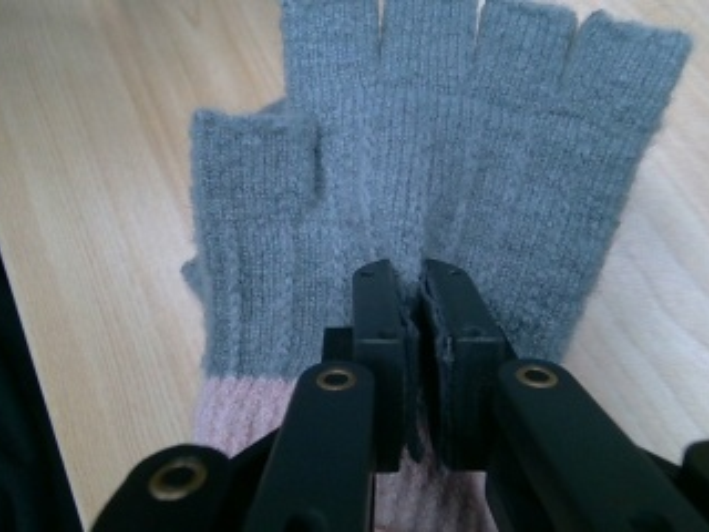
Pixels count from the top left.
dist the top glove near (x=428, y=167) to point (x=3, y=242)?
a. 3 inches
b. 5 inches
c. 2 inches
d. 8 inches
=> d. 8 inches
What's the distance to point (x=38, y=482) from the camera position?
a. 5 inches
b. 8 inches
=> b. 8 inches
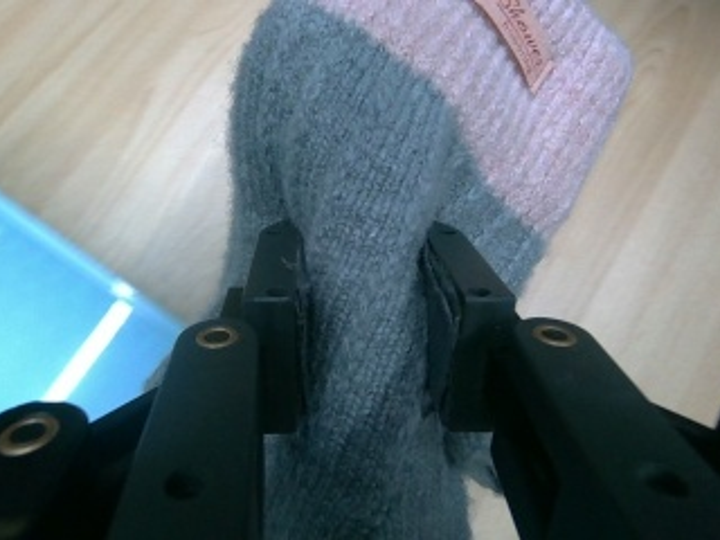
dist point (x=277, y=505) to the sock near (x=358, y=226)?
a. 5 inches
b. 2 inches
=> b. 2 inches
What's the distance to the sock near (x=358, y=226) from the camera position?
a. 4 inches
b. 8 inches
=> a. 4 inches
